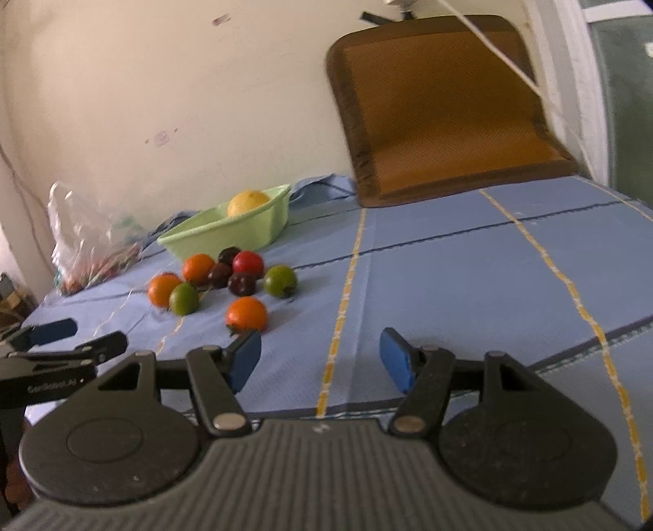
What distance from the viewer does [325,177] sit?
51.1 centimetres

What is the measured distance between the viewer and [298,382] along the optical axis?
0.524 ft

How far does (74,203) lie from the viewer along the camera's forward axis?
0.44 metres

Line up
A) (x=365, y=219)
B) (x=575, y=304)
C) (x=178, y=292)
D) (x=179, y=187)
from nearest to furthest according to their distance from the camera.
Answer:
(x=575, y=304) → (x=178, y=292) → (x=365, y=219) → (x=179, y=187)

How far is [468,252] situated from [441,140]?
0.30 m

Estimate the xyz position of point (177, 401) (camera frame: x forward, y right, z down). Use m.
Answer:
(0.152, -0.083, 0.081)

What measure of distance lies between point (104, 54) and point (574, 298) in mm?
828

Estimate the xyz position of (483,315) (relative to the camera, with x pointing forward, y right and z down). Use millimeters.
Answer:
(158, 96, 31)

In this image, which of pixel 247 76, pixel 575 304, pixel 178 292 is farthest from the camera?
pixel 247 76

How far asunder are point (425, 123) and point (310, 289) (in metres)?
0.35

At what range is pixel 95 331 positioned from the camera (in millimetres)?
295

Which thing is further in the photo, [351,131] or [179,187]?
[179,187]

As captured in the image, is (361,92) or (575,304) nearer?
(575,304)

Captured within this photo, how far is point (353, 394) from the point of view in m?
0.14

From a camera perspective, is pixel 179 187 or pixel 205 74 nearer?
pixel 205 74

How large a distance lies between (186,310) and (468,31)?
0.56 meters

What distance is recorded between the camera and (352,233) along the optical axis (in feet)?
1.07

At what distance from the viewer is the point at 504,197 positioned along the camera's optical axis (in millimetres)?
294

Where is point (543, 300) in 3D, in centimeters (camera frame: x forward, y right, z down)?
(14.7, 13.6, 2.3)

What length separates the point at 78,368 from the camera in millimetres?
129

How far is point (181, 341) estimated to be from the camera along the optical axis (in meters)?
0.23

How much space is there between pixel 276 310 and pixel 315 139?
1.173 feet

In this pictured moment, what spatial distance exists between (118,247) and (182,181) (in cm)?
19.1
